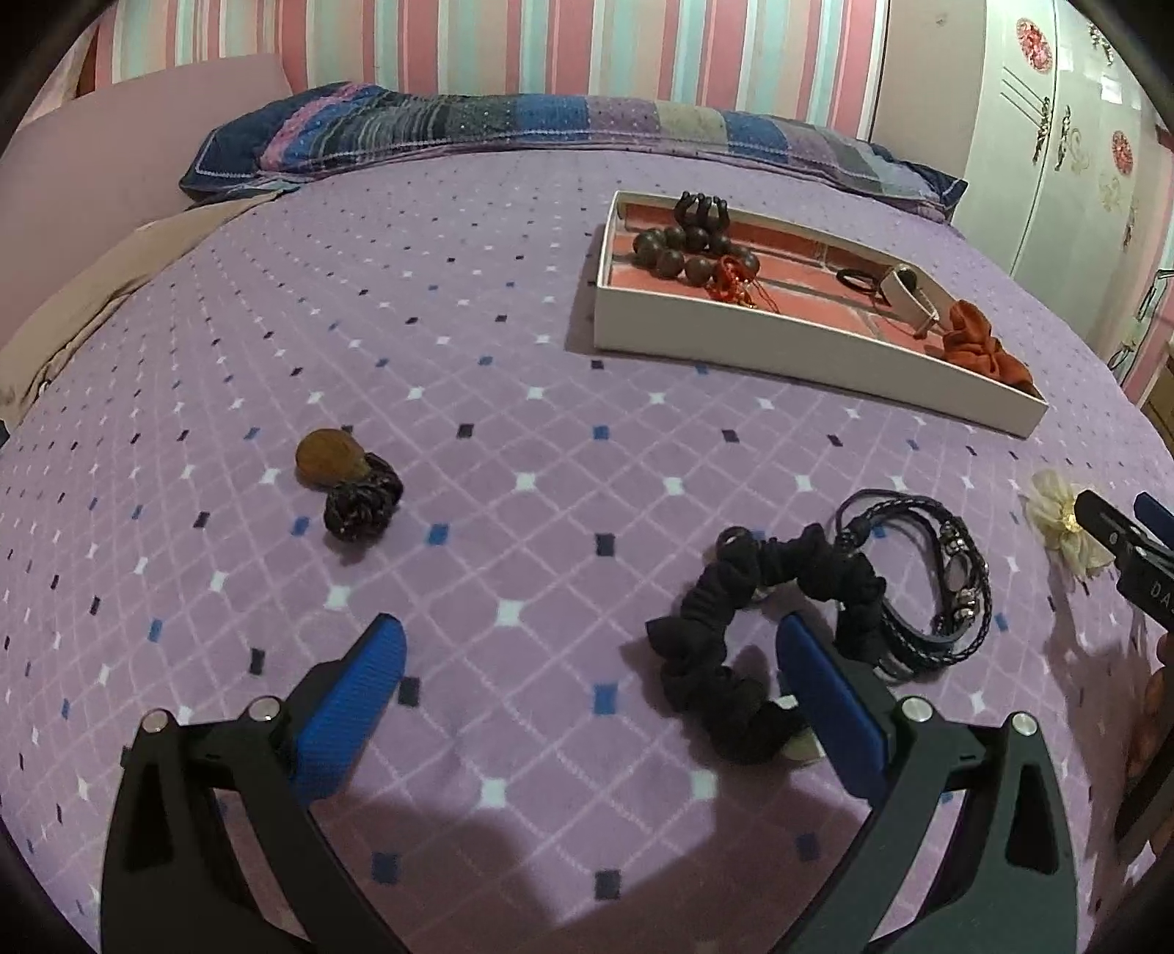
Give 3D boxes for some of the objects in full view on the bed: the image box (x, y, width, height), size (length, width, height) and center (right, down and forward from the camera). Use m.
1. black scrunchie: [324, 453, 80, 90]; [0.029, 0.016, 0.025]; [-0.070, 0.010, 0.133] m

